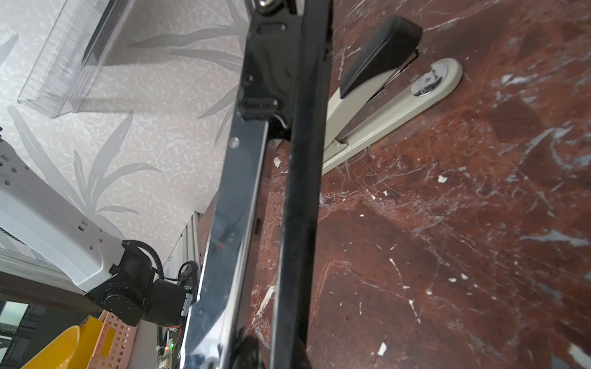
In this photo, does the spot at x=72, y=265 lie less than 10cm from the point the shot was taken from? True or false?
False

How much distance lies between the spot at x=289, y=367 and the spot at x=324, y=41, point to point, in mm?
95

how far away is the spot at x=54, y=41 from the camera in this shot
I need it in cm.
40.9

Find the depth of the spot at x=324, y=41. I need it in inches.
3.6

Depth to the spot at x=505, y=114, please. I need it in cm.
18.1

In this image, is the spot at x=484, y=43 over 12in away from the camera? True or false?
False

